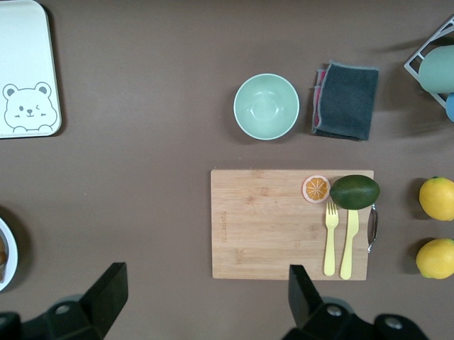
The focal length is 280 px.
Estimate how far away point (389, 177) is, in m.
0.560
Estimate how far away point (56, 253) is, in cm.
62.3
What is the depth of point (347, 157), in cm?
55.9
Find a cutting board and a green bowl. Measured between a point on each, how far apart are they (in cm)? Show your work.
Cutting board: pixel (267, 229), depth ≈ 57.4 cm
Green bowl: pixel (267, 103), depth ≈ 53.8 cm
Difference across the image ≈ 25.7 cm
Depth difference = 57.4 - 53.8 = 3.6 cm
Distance = √(difference across the image² + depth difference²) = √(25.7² + 3.6²) = 26.0 cm
